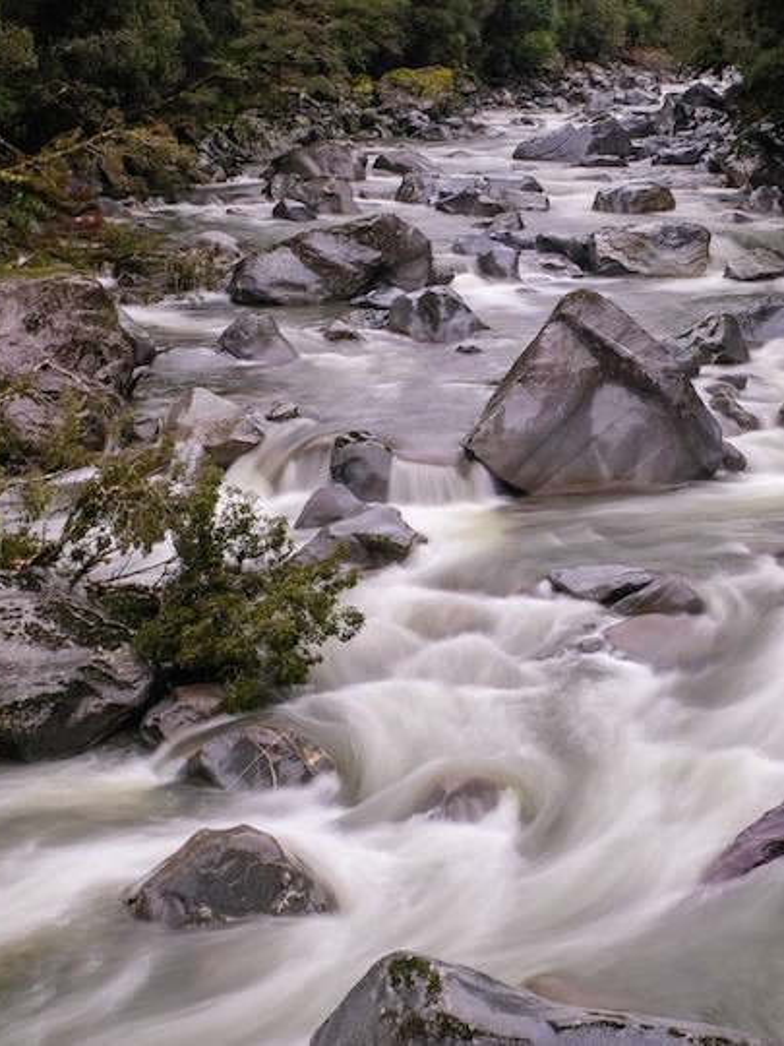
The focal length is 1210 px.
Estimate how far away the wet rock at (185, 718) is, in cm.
539.1
